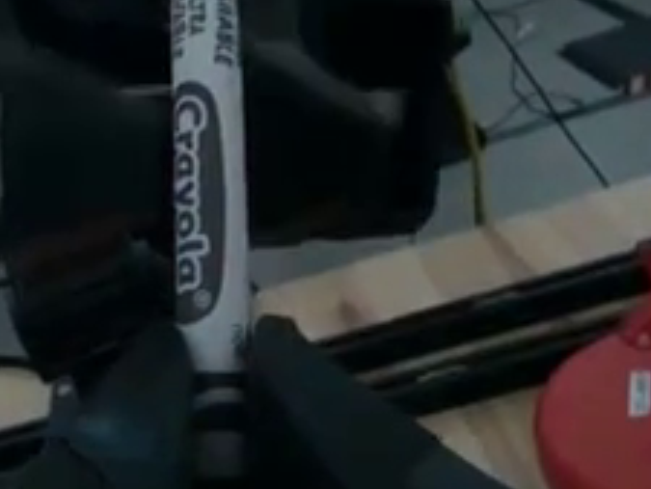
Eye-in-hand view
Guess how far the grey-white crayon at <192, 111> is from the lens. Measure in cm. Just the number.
10.8
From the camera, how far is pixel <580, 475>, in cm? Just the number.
47.1
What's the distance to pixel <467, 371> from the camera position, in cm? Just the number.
56.5
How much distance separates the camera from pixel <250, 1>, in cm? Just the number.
19.2
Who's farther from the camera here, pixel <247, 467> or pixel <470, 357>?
pixel <470, 357>
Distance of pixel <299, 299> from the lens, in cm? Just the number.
68.6
